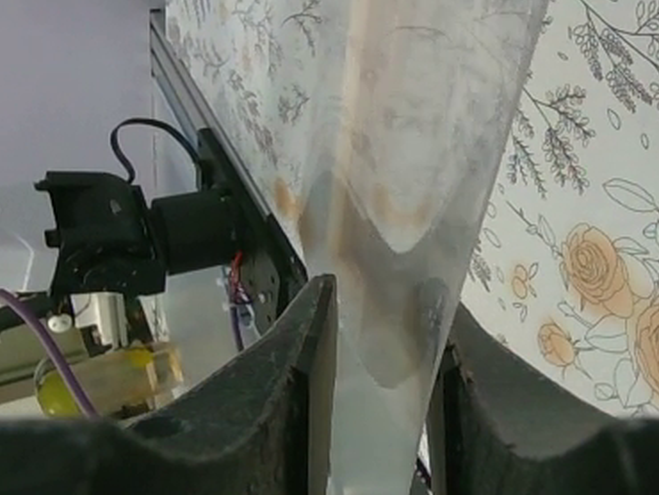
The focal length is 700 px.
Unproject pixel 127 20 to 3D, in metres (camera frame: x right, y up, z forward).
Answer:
(-0.217, 0.245, 0.757)

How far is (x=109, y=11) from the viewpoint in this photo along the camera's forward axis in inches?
29.21

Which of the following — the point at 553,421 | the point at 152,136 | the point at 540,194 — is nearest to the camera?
the point at 553,421

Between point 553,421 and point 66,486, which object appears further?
point 553,421

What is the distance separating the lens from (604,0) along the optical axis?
7.82 inches

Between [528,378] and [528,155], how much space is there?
0.556ft

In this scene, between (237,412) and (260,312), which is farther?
(260,312)

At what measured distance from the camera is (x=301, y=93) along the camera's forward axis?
0.424 meters

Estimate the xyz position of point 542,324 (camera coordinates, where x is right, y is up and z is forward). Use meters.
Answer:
(0.080, -0.029, 0.257)

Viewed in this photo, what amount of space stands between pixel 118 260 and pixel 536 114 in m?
0.350

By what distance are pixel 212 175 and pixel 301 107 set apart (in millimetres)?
203

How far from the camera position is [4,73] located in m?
0.744

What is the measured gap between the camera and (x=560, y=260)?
241 millimetres

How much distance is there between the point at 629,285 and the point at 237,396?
165 millimetres

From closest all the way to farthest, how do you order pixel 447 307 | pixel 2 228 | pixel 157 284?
pixel 447 307 < pixel 2 228 < pixel 157 284

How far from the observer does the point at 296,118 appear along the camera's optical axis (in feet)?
1.434

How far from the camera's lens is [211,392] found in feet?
0.290

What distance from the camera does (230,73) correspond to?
0.542 m

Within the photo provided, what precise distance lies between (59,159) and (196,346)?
27.1 cm

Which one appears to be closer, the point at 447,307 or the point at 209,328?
the point at 447,307

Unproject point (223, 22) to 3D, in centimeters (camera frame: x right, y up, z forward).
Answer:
(-8.1, 17.4, 53.6)

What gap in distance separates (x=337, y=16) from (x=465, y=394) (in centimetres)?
30.4

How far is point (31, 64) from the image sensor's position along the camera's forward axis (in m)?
0.747
